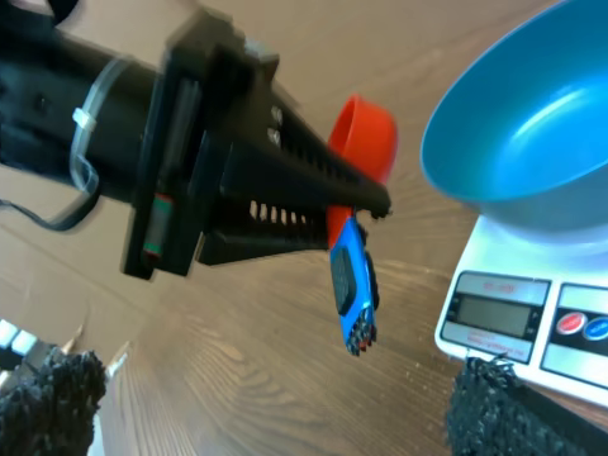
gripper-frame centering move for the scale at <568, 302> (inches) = 6.7 right / 2.8 down
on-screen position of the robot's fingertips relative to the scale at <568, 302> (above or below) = below
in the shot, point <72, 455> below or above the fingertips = below
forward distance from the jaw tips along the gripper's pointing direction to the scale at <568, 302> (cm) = 13.2
